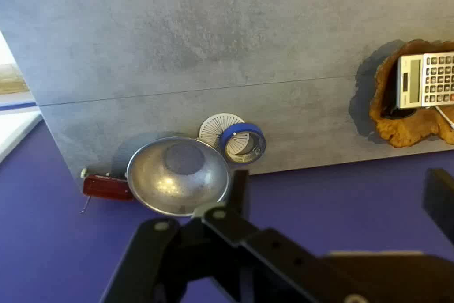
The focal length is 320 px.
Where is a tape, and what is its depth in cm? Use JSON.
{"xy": [254, 151], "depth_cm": 71.8}
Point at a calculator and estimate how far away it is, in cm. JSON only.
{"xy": [430, 72], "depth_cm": 62.5}
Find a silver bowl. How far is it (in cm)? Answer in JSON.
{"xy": [178, 175], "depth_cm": 71.1}
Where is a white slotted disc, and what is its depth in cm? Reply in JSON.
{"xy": [221, 121], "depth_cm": 66.9}
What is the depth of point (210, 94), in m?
0.636
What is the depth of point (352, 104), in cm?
69.6
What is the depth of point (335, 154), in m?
0.766
